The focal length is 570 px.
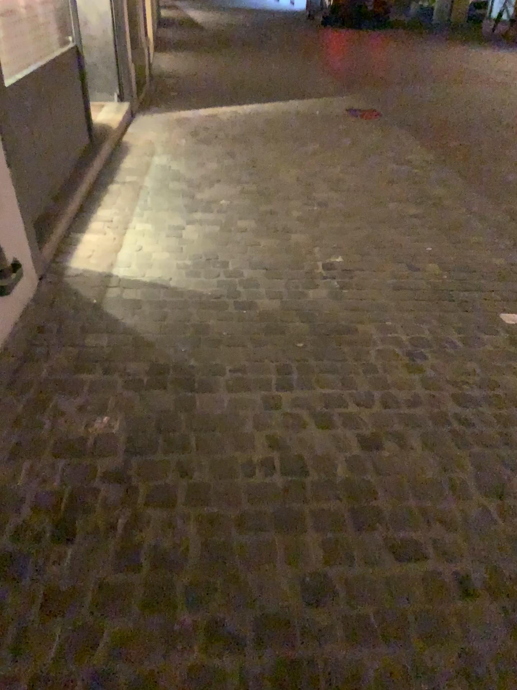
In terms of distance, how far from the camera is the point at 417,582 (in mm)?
1442

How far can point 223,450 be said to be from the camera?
5.95 feet

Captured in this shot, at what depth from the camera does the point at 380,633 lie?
132 cm

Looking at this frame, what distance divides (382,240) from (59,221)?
6.22ft

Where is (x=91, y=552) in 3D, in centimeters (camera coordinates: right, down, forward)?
(-42, 55, 146)

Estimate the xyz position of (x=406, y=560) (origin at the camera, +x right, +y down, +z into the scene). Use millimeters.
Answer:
(388, 580, 1495)

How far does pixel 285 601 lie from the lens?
1371mm

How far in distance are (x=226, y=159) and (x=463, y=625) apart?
13.3 feet

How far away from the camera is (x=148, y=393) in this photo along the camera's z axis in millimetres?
2035

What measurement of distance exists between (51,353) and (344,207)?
2.34 metres

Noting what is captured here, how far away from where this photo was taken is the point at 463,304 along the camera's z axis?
2.75m

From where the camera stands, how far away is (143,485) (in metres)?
1.67

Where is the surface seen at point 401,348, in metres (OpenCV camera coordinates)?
(0.60, 0.04, 2.38)

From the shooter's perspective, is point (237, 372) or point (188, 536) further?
point (237, 372)

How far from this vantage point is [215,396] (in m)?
2.05

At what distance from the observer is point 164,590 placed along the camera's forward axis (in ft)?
4.53

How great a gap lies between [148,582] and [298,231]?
2.43 metres

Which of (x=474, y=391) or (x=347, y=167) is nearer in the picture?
(x=474, y=391)

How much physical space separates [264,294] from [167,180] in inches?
71.6

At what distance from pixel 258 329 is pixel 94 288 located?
0.84 metres

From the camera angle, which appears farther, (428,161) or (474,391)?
(428,161)

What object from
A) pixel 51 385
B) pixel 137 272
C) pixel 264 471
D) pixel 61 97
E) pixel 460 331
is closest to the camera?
pixel 264 471

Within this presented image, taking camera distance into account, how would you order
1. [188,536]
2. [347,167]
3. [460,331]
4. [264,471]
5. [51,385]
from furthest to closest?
[347,167] > [460,331] > [51,385] > [264,471] > [188,536]
